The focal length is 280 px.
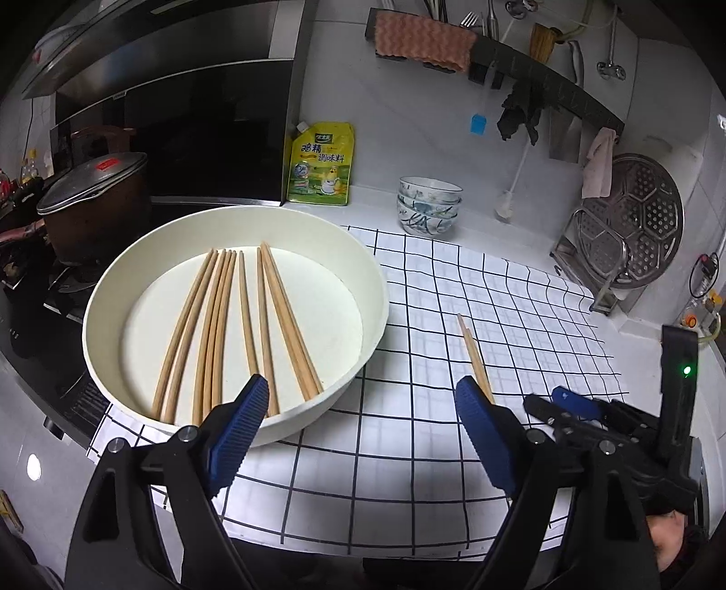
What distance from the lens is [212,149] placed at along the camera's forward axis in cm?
43.6

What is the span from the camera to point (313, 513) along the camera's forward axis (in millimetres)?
160

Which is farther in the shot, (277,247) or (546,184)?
(546,184)

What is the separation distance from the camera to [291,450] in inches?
7.82

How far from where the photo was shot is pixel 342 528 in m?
0.153

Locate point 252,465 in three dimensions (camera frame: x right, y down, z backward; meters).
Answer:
(-0.087, 0.128, -0.181)

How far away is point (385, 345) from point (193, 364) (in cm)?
19.8

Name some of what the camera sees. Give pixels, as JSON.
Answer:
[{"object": "bowl", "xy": [376, 313]}]

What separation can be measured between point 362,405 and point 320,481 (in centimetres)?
8.2

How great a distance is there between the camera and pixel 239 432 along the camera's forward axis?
0.268 ft

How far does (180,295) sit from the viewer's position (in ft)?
0.879

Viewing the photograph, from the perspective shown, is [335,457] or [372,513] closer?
[372,513]

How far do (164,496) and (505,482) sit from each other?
0.749 ft

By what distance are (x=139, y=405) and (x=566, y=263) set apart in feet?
2.662

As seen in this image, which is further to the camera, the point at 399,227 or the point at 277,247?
the point at 399,227

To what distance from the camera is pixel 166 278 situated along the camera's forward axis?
28.0cm

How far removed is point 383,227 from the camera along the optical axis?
518mm

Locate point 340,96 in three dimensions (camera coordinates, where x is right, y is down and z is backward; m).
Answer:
(-0.044, -0.415, -0.441)
